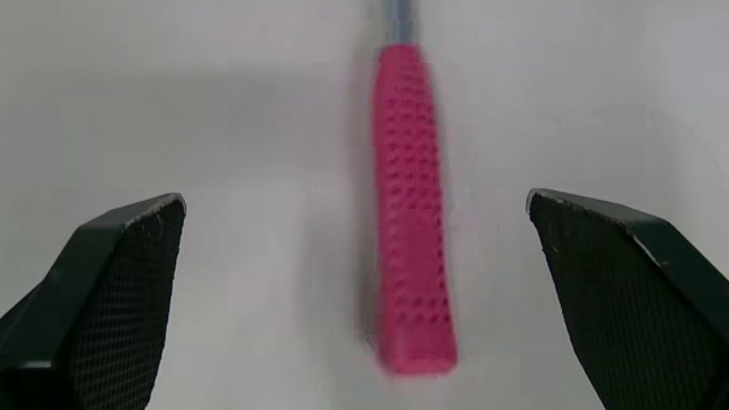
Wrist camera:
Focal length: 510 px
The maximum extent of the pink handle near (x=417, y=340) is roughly 104 millimetres.
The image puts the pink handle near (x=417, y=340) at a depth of 148 millimetres.
